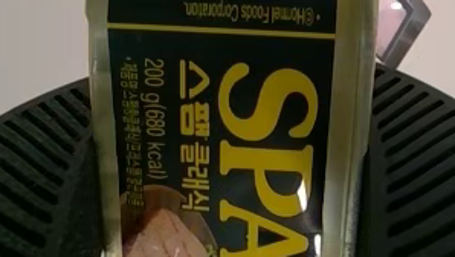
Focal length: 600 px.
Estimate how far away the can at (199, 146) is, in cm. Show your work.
Real size ≈ 4.7 cm
Endpoints: (96, 141), (363, 155)
Size in the image = √((363 - 96)² + (155 - 141)²) = 267 px
Distance = focal length · real size / size in the image = 600 · 4.7 / 267 = 10.6 cm
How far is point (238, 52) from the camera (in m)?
0.10
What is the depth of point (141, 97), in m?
0.10
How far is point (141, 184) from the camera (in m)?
0.11
